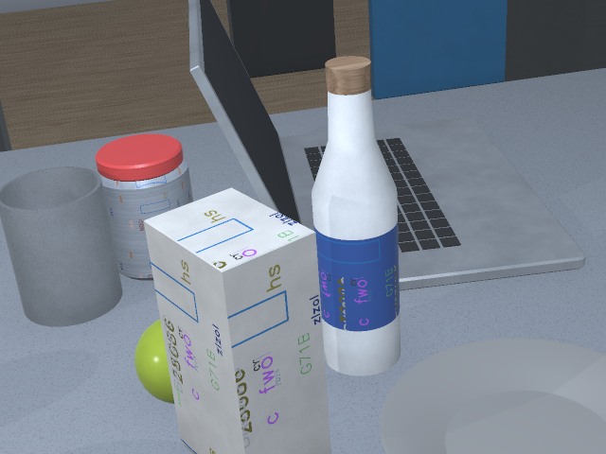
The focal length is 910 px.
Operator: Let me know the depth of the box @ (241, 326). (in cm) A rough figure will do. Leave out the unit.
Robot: 50
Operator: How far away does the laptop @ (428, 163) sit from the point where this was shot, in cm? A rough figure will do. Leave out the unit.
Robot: 98
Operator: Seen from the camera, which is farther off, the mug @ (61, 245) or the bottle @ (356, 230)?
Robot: mug
